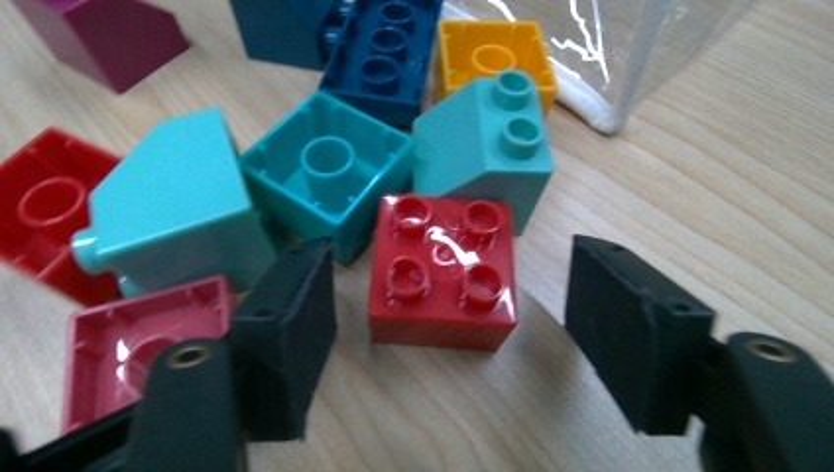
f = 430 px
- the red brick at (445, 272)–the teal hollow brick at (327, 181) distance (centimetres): 3.6
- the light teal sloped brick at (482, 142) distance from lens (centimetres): 10.1
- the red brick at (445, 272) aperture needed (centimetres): 3.1
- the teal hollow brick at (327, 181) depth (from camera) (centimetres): 10.4
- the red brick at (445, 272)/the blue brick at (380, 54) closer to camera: red brick
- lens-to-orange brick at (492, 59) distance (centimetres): 13.0
